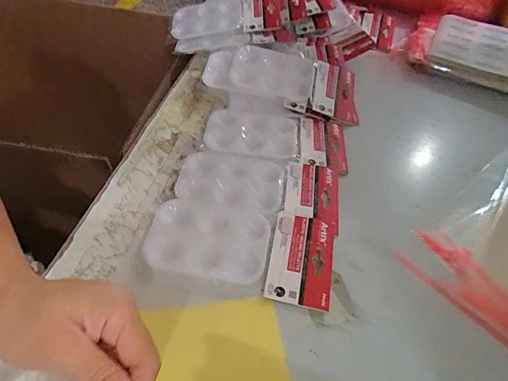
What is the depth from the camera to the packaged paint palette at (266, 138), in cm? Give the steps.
Edge pixels: (206, 123), (345, 150)
True size parallel to the image plane ≈ 19.4 cm
Size in pixels = sqrt((345 - 206)^2 + (150 - 123)^2) = 142 px
Focal length ≈ 370 px
Depth = focal length * true size / size in pixels = 370 * 19.4 / 142 = 50.5 cm
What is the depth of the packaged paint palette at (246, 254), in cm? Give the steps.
Edge pixels: (149, 228), (331, 267)
True size parallel to the image plane ≈ 19.6 cm
Size in pixels = sqrt((331 - 149)^2 + (267 - 228)^2) = 186 px
Depth = focal length * true size / size in pixels = 370 * 19.6 / 186 = 39.0 cm
